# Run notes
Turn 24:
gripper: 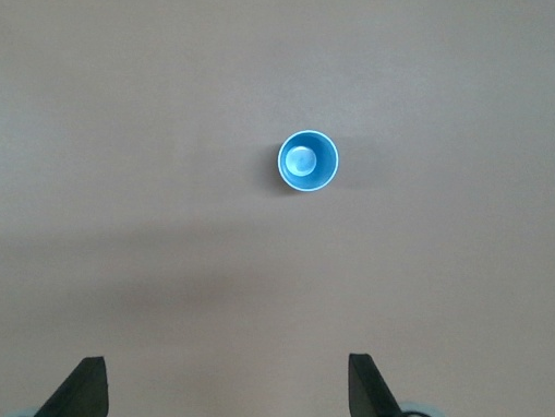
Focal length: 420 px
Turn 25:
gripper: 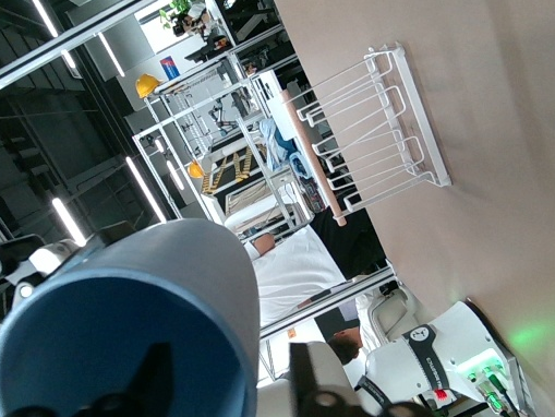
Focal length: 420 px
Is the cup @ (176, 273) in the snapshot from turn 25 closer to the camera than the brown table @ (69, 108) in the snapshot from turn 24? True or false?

true

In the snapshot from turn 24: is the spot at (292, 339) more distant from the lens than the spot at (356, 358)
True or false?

true

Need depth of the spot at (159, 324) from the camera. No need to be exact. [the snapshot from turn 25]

20 centimeters

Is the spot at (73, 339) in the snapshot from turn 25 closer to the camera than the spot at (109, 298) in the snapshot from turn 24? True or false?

true

